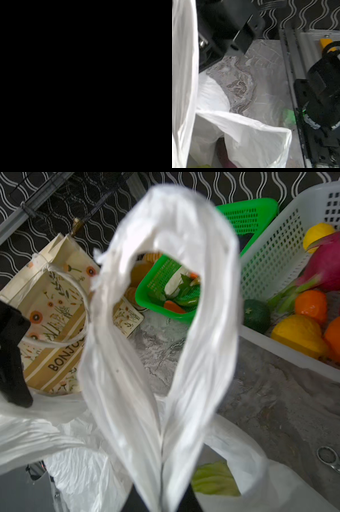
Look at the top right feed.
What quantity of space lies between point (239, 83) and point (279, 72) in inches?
4.48

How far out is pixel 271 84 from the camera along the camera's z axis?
57.0 centimetres

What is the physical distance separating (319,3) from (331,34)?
10.4 centimetres

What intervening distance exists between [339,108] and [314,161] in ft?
0.361

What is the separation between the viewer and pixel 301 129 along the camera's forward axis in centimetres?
50.0

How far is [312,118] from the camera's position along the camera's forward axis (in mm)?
493

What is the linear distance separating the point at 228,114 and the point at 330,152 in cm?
32.0

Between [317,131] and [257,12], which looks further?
[317,131]

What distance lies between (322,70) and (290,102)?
14.1 centimetres

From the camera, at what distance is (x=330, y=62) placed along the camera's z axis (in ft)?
1.362

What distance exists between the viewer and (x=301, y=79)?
1.921ft

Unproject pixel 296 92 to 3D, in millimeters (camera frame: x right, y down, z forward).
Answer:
(86, 20, 555)

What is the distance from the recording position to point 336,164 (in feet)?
1.508

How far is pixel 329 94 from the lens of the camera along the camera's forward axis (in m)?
0.408

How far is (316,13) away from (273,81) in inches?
9.70

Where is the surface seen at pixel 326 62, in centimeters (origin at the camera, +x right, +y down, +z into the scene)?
(11.0, -3.3, 42.0)

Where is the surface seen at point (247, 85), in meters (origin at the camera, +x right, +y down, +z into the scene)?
(-0.024, 0.004, 0.551)

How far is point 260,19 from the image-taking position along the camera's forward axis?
16.6cm

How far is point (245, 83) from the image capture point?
555 mm
